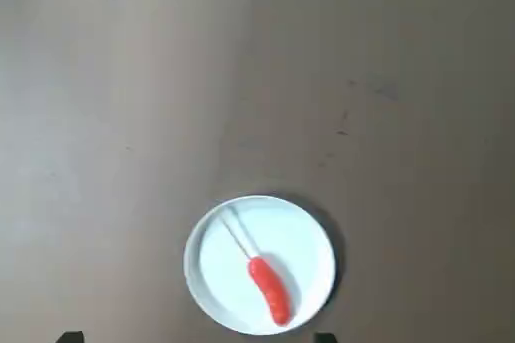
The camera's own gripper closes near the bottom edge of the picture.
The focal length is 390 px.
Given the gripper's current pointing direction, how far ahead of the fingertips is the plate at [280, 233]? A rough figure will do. It's 32 centimetres.
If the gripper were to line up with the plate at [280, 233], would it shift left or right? Right, no doubt.
